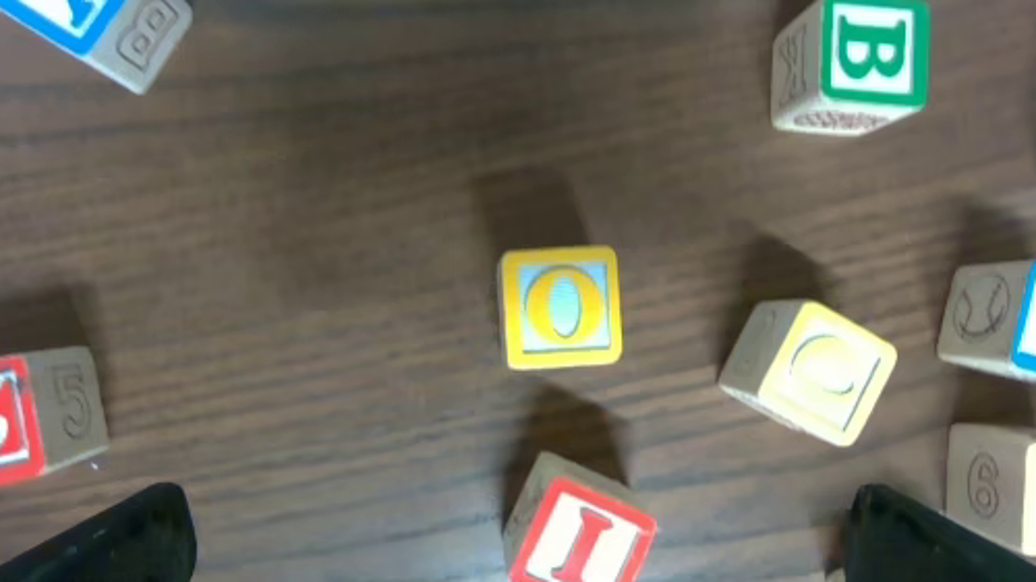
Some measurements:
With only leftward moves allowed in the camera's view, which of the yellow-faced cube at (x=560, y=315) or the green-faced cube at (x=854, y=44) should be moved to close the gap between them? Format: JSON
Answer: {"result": "the green-faced cube"}
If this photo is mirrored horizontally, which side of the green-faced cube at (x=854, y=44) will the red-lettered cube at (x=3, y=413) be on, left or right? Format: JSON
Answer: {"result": "right"}
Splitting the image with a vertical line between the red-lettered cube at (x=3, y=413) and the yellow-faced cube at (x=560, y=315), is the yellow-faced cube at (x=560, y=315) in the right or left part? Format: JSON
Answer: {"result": "right"}
